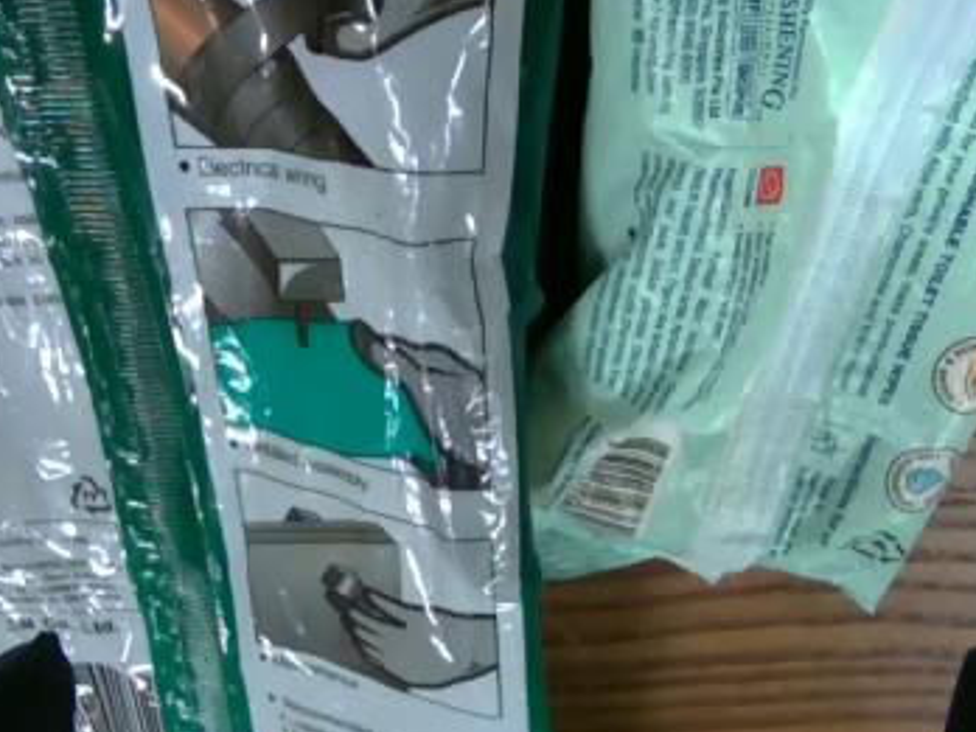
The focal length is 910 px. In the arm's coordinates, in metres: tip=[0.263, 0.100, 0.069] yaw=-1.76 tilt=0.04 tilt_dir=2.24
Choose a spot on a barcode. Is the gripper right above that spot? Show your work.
Barcode: pixel (615, 486)
Where the gripper would land: (518, 459)
Offset right in the image ≈ 0.016 m
Offset up in the image ≈ -0.011 m
Image right, in the arm's axes = (cos(yaw), sin(yaw)) = (cos(-1.76), sin(-1.76)) = (-0.188, -0.982)
Image up, in the arm's axes = (-sin(yaw), cos(yaw)) = (0.982, -0.188)
Move = offset right × image right + offset up × image up = 0.016 × (-0.188, -0.982) + (-0.011) × (0.982, -0.188) = (-0.014, -0.014) m
New position = tip + move = (0.263, 0.100) + (-0.014, -0.014) = (0.249, 0.086) m
Distance to move = √((-0.014)² + (-0.014)²) = 0.01980 m
Lined up (within 0.02 m)? 0.01980 < 0.02, so yes
